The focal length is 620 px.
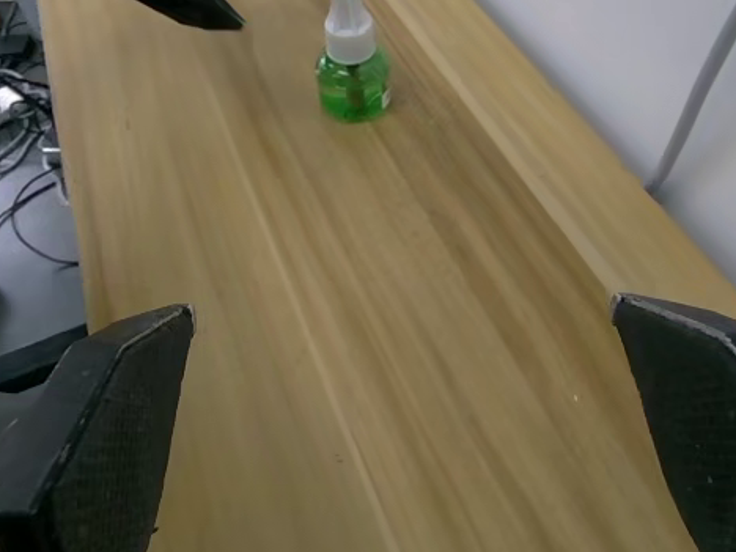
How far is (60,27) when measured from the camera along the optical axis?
0.426 m

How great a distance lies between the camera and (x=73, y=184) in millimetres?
346

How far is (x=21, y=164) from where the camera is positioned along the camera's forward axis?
1180mm

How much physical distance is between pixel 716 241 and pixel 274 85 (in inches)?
10.40

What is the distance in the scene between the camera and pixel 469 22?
0.407 metres

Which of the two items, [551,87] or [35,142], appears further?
[35,142]

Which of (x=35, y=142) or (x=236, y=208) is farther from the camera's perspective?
(x=35, y=142)

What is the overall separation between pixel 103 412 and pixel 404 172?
0.284m

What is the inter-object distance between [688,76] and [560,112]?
0.083 meters

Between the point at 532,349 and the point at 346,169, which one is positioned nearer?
the point at 532,349

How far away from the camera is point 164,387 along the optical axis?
0.295 ft

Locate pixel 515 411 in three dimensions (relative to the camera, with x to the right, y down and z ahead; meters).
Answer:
(0.062, 0.057, 0.264)

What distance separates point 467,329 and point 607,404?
0.067 m

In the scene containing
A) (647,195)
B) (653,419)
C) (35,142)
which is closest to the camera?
(653,419)

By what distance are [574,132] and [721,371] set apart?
29.4 cm

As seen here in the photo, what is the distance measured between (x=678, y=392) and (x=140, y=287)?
0.272 meters

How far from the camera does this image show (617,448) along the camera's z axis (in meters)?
0.253

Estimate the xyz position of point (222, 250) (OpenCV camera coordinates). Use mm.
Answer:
(-75, -13, 317)

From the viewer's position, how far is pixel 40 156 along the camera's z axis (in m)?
1.186

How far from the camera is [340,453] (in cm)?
25.8

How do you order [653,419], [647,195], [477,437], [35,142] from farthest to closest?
[35,142] > [647,195] > [477,437] > [653,419]

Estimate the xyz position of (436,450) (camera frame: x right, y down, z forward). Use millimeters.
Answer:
(28, 72, 257)

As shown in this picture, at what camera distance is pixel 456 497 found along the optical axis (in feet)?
0.810
